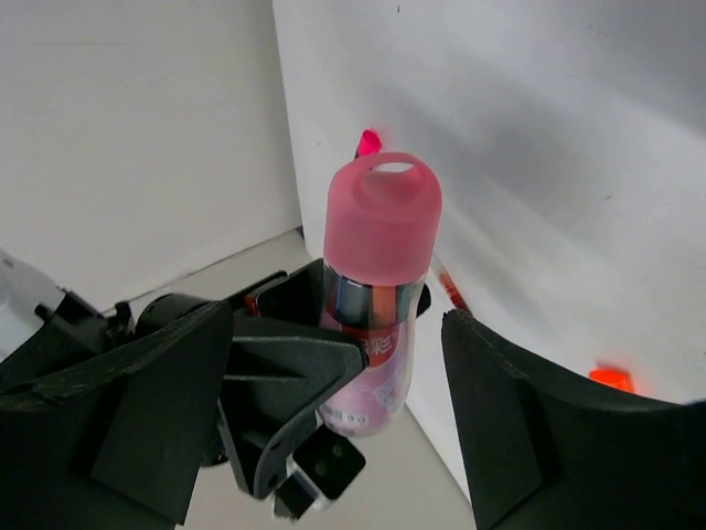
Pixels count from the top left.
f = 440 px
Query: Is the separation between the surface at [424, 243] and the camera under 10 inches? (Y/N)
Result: Y
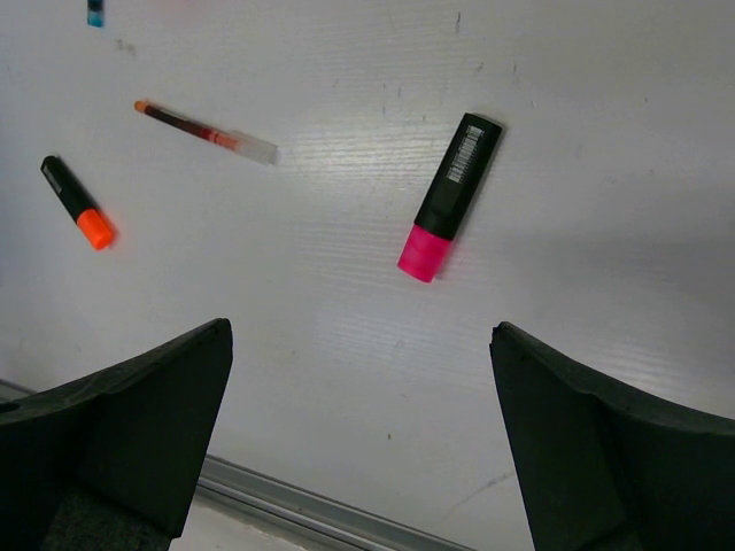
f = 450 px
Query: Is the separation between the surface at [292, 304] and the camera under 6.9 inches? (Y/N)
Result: N
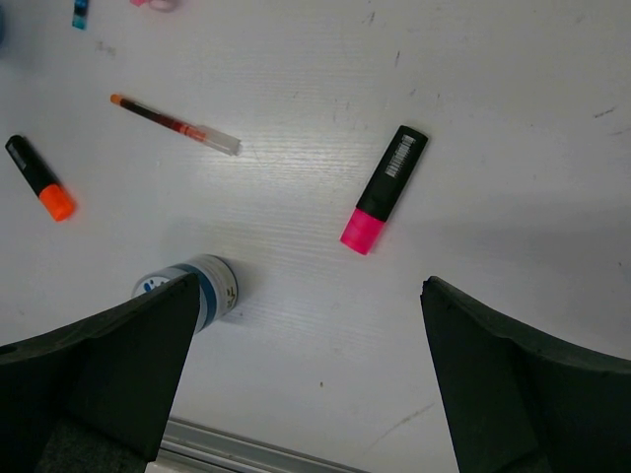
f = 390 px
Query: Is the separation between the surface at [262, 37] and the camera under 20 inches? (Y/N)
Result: Y
